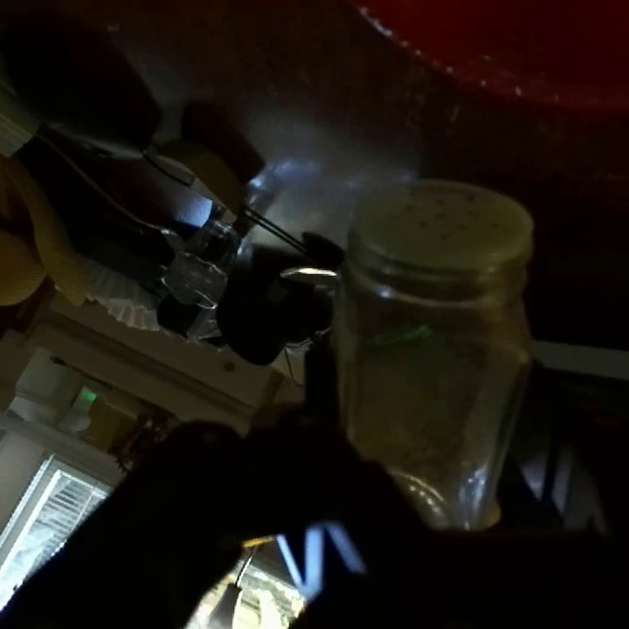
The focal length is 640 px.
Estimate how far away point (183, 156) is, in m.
0.417
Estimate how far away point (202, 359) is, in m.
1.914
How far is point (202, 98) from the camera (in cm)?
37.9
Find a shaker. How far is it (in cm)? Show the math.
Pixel: (434, 367)
Endpoints: (334, 350), (530, 359)
Size in the image = sqrt((530 - 334)^2 + (359 - 350)^2) = 196 px
Real size ≈ 4.5 cm
Distance from the camera = focal length * real size / size in the image = 640 * 4.5 / 196 = 14.7 cm
